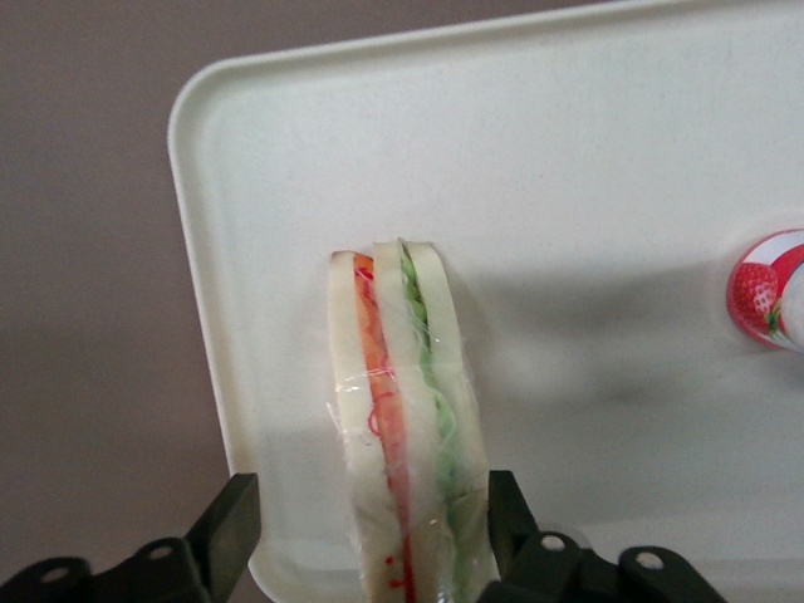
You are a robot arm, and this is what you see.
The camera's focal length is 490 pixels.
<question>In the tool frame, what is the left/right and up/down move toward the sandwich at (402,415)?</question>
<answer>1.1 cm to the right / 2.0 cm up</answer>
